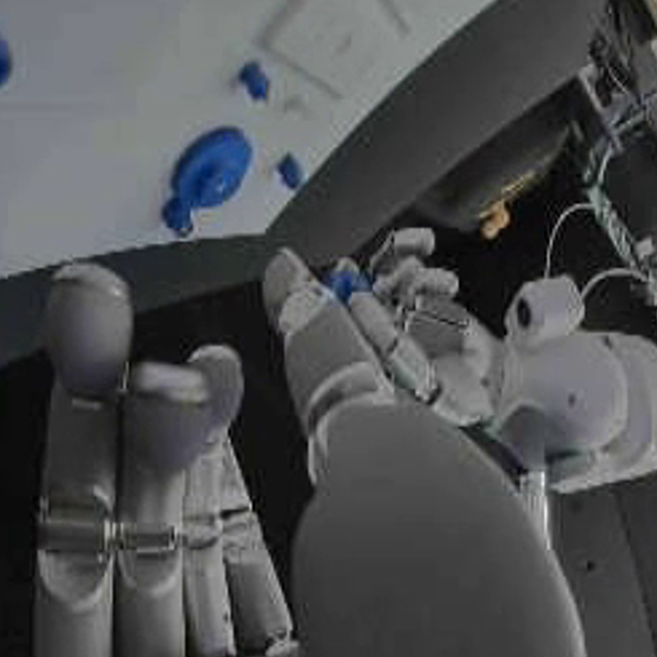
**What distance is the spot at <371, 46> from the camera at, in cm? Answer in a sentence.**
The distance between the lens and the spot at <371, 46> is 24.2 cm.

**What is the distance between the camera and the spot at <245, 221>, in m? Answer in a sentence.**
The spot at <245, 221> lies at roughly 0.365 m from the camera.

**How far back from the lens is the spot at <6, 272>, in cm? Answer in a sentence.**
From the lens, the spot at <6, 272> is about 17.1 cm away.

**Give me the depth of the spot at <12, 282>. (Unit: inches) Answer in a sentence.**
The distance from the camera to the spot at <12, 282> is 7.5 in.

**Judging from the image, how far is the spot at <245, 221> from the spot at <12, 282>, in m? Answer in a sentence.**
distance from the spot at <245, 221> to the spot at <12, 282> is roughly 0.223 m

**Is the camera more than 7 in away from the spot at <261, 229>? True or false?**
true

